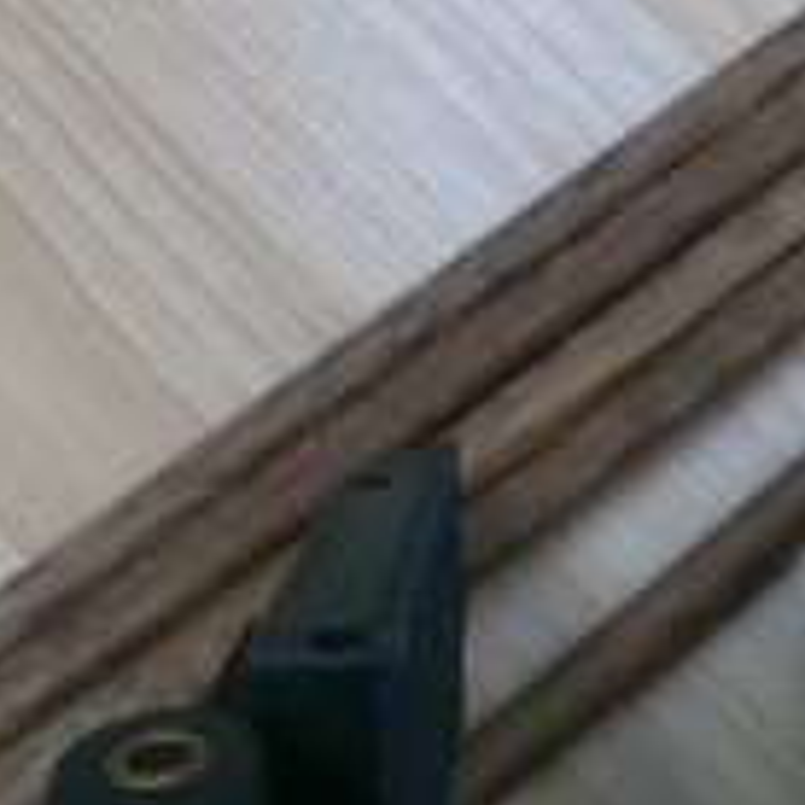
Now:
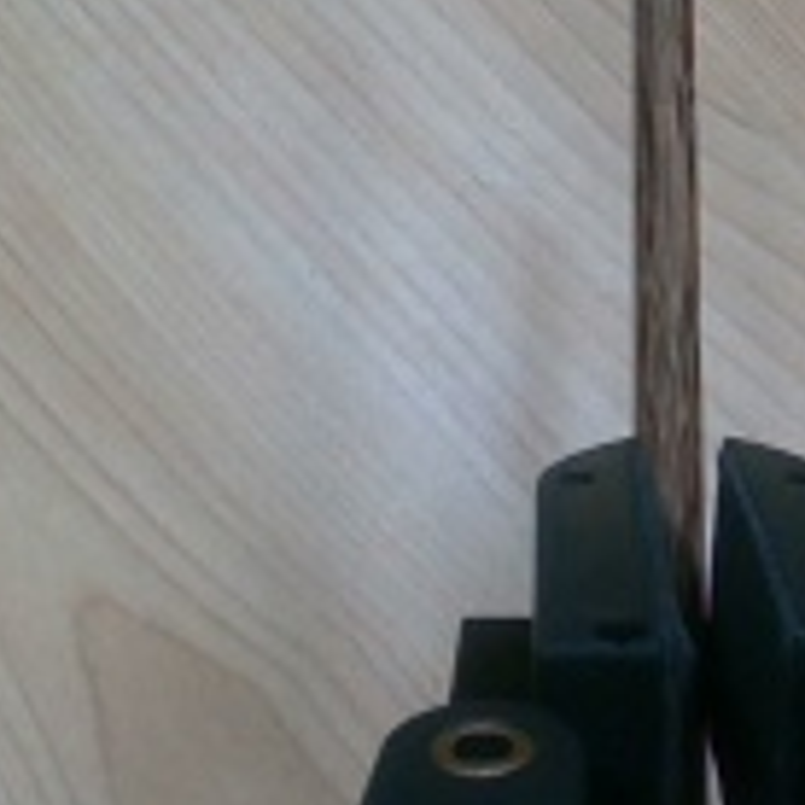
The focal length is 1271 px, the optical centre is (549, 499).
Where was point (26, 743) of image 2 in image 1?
out of view
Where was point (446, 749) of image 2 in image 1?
on the gripper
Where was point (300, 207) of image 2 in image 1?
out of view
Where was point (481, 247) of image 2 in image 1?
out of view
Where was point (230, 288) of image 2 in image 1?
out of view
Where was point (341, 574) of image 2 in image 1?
out of view
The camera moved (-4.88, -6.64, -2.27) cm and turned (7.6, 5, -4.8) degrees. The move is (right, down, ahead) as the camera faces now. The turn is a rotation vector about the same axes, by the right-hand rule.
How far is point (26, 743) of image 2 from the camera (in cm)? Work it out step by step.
Match in image 1: out of view, so can't triangulate
Depth by eye ≈ 14.8 cm
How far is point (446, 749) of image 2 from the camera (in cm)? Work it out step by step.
Match in image 1: it moves with the camera, so can't triangulate
Depth by eye ≈ 7.4 cm
